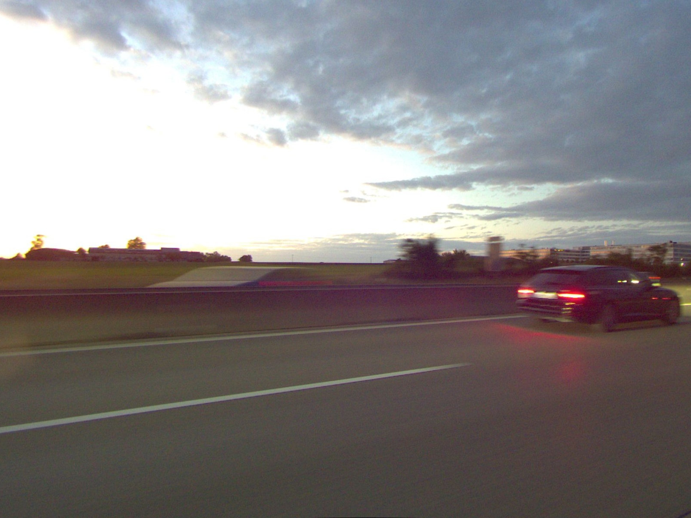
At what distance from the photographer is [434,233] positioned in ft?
139

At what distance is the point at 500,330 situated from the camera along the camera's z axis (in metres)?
9.22

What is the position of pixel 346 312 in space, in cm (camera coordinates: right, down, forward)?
(3, 123, 1011)

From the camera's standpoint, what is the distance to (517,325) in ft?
26.6

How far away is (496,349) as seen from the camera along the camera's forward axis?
724cm

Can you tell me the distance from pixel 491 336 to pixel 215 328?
5560mm

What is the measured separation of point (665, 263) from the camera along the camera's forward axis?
210 feet

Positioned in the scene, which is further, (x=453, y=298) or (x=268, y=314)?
(x=453, y=298)

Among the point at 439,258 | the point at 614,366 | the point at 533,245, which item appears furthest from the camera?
the point at 533,245

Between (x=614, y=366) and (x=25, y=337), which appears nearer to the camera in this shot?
(x=614, y=366)

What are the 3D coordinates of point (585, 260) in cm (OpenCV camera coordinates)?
(3212, 25, 5526)

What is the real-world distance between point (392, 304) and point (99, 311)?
247 inches

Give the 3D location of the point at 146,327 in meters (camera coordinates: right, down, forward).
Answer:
(-3.67, 1.22, 8.08)

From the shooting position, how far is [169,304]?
8.38 m

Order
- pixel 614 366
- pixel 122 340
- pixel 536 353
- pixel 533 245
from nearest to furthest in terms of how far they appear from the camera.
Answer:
1. pixel 614 366
2. pixel 536 353
3. pixel 122 340
4. pixel 533 245

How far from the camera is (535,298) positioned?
8.05 meters

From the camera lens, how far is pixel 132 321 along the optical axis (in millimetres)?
8048

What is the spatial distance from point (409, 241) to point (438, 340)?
110ft

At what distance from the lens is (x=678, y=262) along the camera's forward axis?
64.4 m

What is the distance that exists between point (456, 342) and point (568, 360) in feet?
6.53

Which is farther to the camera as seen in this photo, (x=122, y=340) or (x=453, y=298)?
(x=453, y=298)

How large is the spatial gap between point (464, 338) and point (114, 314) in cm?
656

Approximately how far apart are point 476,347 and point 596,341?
2.63 meters
